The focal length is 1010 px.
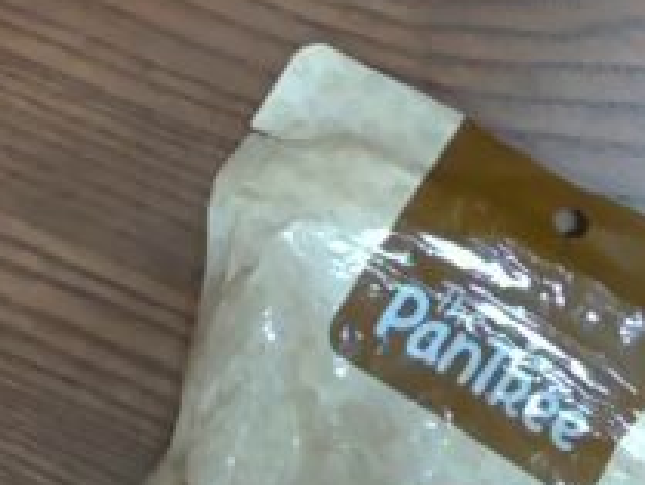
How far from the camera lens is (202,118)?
25.6 cm

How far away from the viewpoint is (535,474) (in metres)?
0.223

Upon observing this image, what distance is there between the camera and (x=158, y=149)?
258mm

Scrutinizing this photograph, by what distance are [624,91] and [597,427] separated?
80 mm

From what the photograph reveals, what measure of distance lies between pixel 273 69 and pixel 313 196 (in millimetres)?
44

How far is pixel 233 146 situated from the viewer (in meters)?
0.255

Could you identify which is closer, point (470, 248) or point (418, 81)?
point (470, 248)

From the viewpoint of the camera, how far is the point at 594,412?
0.223m

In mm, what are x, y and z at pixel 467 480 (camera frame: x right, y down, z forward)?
(32, 53, 224)

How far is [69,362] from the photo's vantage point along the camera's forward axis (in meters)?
0.262

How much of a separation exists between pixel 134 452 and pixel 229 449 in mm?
51

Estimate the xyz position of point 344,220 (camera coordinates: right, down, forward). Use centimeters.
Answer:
(0.5, -0.5, 22.4)

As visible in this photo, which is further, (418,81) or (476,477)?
(418,81)

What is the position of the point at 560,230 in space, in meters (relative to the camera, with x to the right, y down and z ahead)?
(0.054, -0.003, 0.228)

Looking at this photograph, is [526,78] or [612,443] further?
[526,78]

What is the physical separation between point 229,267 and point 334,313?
0.086 feet

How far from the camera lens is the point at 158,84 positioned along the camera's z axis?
10.15 inches

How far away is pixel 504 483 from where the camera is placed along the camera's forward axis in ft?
0.733

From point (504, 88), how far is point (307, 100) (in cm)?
4.8

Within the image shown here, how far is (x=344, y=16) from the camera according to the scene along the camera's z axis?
25.0cm

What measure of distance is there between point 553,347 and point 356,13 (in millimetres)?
95
